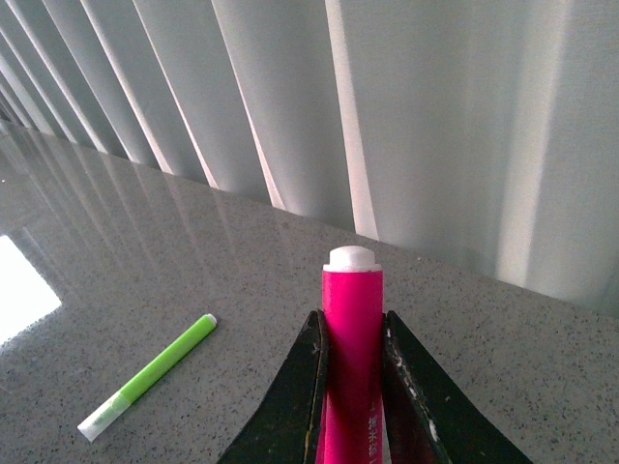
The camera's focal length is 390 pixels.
range to the surface at x=288, y=330 (m): 0.35
distance the surface at x=288, y=330 to the surface at x=249, y=311 (m): 0.05
the surface at x=468, y=28 observed depth (m): 0.31
